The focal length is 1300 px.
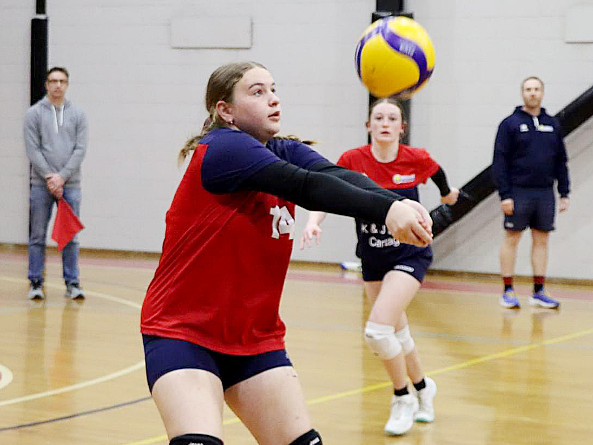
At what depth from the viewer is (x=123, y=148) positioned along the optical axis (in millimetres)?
15469

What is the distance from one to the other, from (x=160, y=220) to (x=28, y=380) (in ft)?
25.9

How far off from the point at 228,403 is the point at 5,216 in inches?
506

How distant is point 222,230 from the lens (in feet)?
11.5

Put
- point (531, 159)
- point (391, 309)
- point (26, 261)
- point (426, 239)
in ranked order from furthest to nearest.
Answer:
point (26, 261) > point (531, 159) > point (391, 309) > point (426, 239)

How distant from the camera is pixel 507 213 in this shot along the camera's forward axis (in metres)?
11.7

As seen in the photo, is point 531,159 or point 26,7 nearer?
point 531,159

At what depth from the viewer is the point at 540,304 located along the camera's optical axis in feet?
37.7

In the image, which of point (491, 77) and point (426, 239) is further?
point (491, 77)

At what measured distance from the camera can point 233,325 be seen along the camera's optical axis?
355cm

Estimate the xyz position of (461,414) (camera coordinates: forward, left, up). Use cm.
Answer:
(688, -87, -101)

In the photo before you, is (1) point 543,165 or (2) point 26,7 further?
(2) point 26,7

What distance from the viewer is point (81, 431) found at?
6.20 metres

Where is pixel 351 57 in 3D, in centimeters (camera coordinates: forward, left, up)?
(1433, -60, 182)

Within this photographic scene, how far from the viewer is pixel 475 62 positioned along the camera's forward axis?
543 inches

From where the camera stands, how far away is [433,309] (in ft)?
36.9

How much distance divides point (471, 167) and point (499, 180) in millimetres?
2092

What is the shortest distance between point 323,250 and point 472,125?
2.23 meters

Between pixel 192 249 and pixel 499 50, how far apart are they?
34.7 feet

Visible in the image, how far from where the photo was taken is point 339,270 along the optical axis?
14.3 metres

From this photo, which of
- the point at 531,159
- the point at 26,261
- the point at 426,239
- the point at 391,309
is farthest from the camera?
the point at 26,261

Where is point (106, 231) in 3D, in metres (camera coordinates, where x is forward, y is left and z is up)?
(15.60, 2.29, -0.11)

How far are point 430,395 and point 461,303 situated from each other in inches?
200
